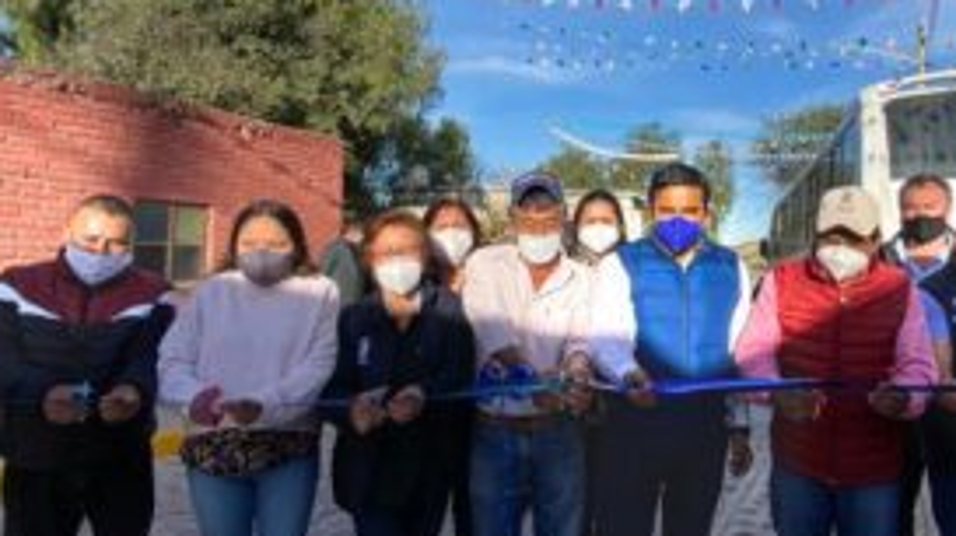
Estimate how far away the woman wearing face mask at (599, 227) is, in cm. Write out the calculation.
Opposite edges: (596, 189), (596, 264)
Actual span ≈ 30.2 cm
Apparent span = 264 - 189 = 75 px
Focal length ≈ 1160 px
Distance = focal length × actual span / apparent span = 1160 × 30.2 / 75 = 467.1 cm
